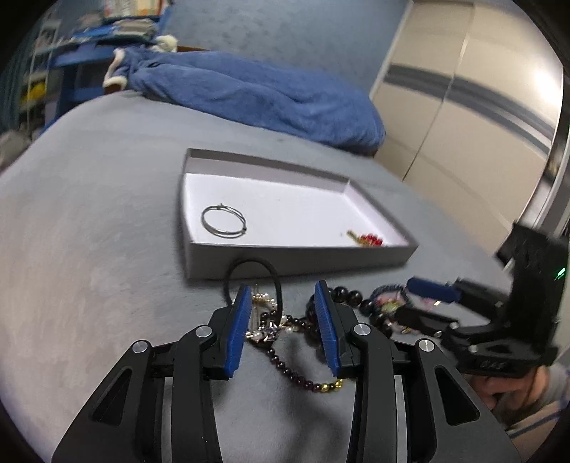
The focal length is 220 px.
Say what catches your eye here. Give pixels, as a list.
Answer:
- black hair tie (253, 281)

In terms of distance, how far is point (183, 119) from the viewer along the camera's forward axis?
0.530m

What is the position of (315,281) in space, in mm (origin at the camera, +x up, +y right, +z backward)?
(-42, 28, -197)

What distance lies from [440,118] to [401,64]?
0.782 m

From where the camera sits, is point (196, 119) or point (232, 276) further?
point (196, 119)

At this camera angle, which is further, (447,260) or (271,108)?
(271,108)

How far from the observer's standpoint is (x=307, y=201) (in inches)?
12.96

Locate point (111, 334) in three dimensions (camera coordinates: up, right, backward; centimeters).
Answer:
(-6.0, -10.4, -9.1)

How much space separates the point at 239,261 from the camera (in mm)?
150

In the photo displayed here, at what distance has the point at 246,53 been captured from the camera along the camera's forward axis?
1231 mm

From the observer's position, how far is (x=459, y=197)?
1.062 meters

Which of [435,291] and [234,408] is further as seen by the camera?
[435,291]

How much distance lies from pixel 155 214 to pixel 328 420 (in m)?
0.224

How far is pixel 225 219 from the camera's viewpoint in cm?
22.0

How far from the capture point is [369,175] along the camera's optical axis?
0.730 metres

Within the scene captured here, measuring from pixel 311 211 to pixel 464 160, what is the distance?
4.576 feet

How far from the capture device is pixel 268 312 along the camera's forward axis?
14.9 centimetres

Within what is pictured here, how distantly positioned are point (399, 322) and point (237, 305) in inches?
4.99
